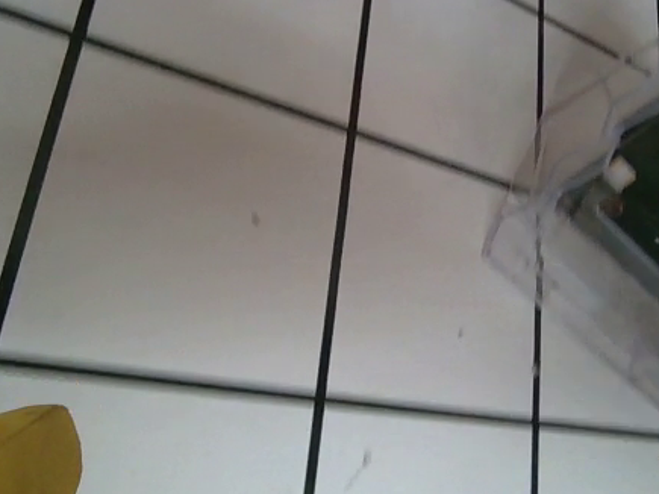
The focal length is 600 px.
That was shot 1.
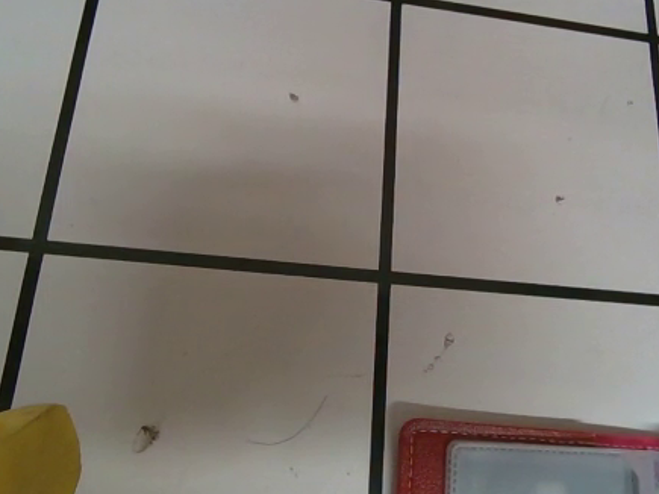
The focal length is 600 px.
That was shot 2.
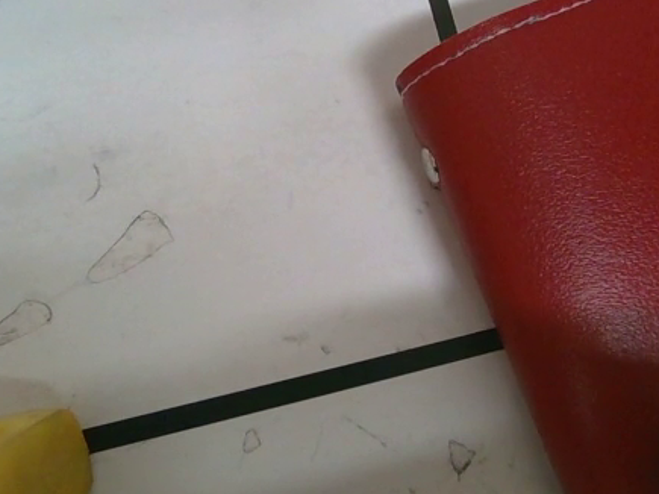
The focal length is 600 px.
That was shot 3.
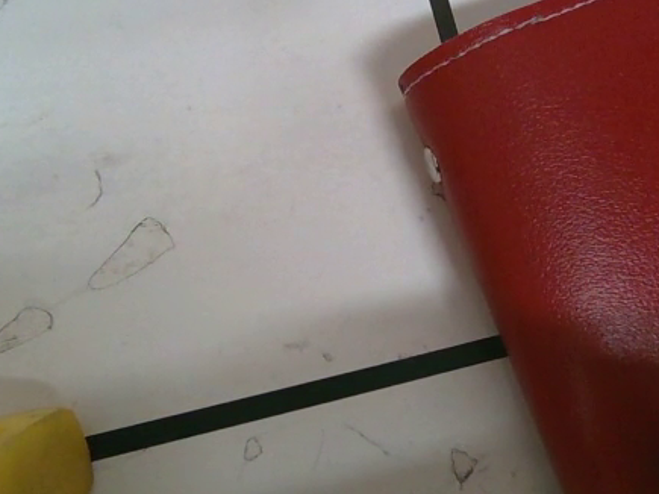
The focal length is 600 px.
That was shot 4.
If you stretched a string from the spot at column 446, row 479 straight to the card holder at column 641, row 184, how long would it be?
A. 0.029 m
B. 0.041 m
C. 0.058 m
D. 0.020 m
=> C
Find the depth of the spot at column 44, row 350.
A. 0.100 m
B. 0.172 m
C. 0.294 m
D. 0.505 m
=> A
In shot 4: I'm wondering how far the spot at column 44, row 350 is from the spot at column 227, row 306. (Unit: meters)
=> 0.030 m
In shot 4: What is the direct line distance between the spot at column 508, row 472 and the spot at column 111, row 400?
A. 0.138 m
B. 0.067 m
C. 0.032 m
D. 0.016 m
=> B
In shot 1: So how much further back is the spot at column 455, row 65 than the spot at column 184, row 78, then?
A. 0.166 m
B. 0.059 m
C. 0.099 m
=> B
